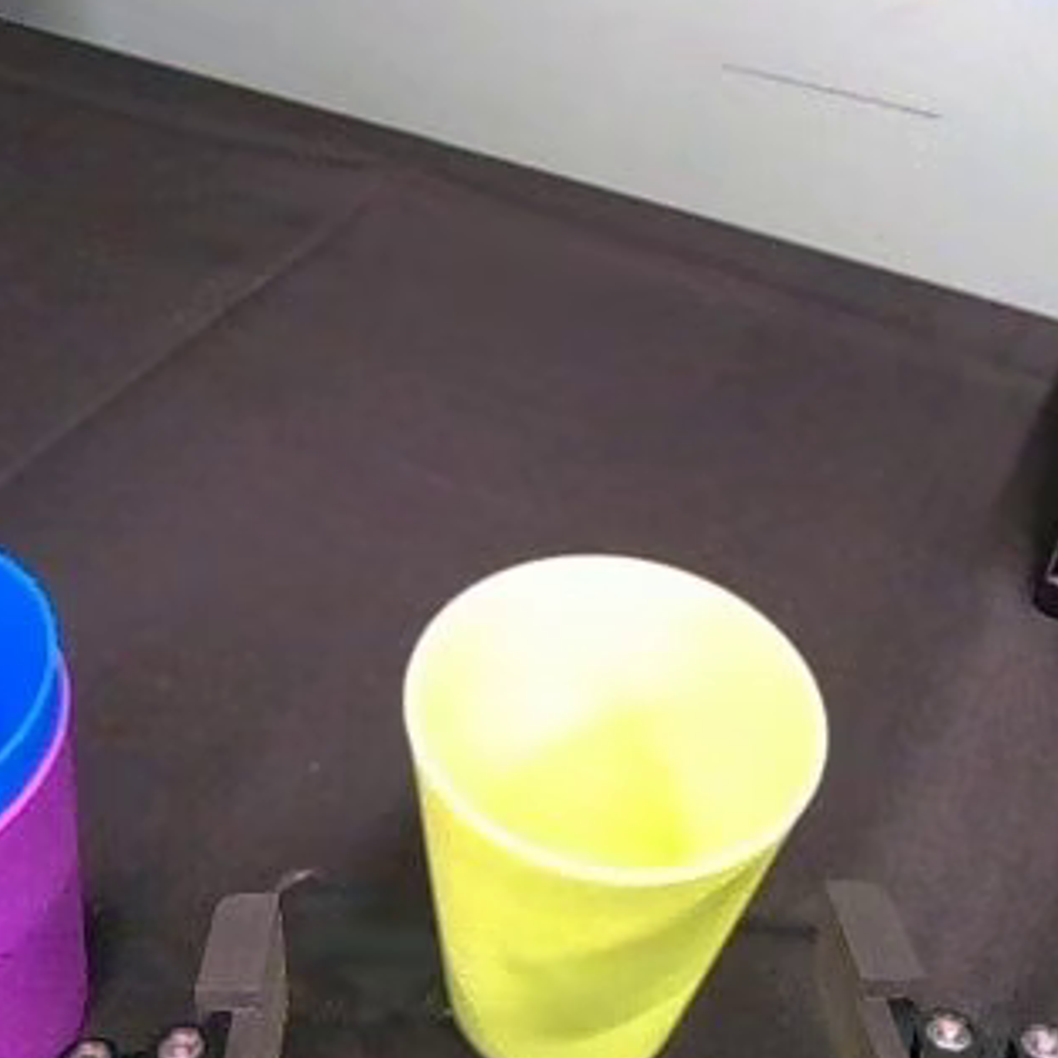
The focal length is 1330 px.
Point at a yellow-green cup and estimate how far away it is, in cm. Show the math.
Pixel: (612, 717)
Endpoints: (451, 993), (699, 578)
Size in pixels = √((699 - 451)² + (993 - 578)²) = 483 px
Physical size ≈ 8.5 cm
Depth = focal length · physical size / size in pixels = 1330 · 8.5 / 483 = 23.4 cm
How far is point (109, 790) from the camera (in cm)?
28.5
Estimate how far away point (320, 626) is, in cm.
32.5
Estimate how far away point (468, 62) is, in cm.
80.9
